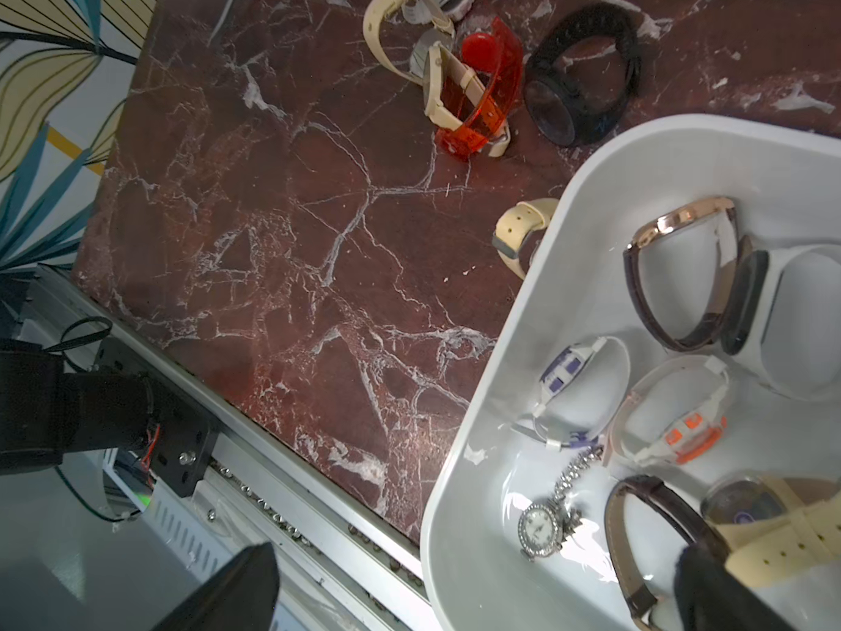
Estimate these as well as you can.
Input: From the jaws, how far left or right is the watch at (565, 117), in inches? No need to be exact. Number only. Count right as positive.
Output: 2
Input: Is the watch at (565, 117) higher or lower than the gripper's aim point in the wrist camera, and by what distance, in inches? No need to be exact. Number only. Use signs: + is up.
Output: 3
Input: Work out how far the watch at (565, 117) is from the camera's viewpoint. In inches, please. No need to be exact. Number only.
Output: 9
